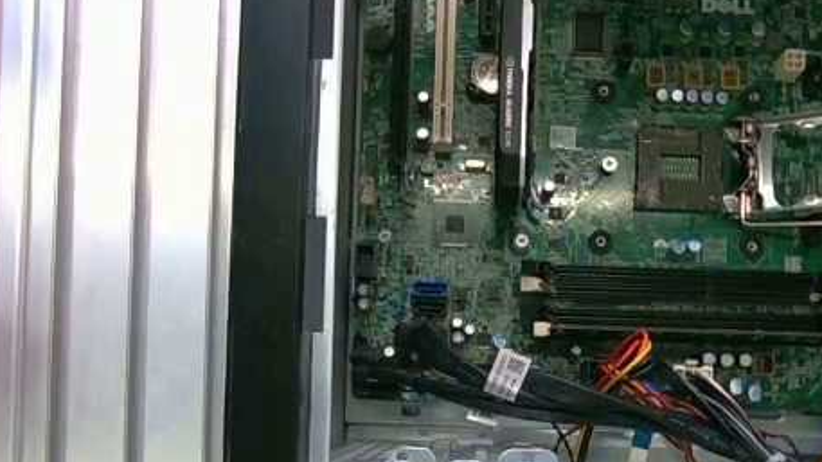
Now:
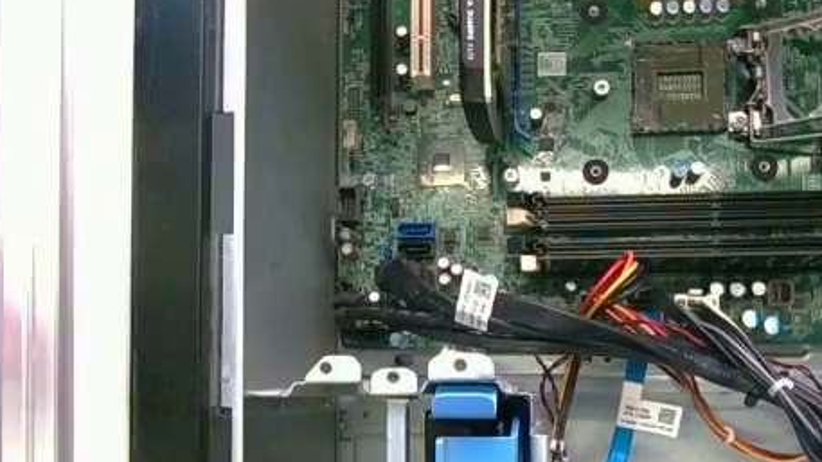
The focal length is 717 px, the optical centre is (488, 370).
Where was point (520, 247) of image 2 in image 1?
[532, 312]
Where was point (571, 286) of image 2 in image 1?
[576, 350]
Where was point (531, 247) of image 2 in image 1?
[542, 313]
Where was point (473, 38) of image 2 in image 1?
[511, 126]
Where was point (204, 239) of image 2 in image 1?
[298, 338]
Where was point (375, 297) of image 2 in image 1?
[389, 352]
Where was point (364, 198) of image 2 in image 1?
[379, 254]
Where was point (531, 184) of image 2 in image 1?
[540, 250]
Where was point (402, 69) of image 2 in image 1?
[422, 133]
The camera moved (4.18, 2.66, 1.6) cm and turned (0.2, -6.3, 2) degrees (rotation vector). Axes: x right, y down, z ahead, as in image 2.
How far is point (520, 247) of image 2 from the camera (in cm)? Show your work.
In image 1: (532, 312)
Lens distortion: small
Corrected for the turn = (532, 312) rotated by (-0.2, 6.3, -2) degrees = (610, 311)
Parallax in x = 610 - 520 = 90 px
Pixels from centre = 610 - 488 = 122 px
Depth = (focal length · move right - pixels from centre · move ahead) / parallax = (717 · 4.18 - 122 · 1.6) / 90 = (2997.06 - 195.2) / 90 = 2801.86 / 90 = 31.1 cm
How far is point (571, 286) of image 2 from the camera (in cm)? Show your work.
In image 1: (576, 350)
Lens distortion: small
Corrected for the turn = (576, 350) rotated by (-0.2, 6.3, -2) degrees = (657, 348)
Parallax in x = 657 - 571 = 86 px
Pixels from centre = 657 - 488 = 169 px
Depth = (focal length · move right - pixels from centre · move ahead) / parallax = (717 · 4.18 - 169 · 1.6) / 86 = (2997.06 - 270.4) / 86 = 2726.66 / 86 = 31.7 cm
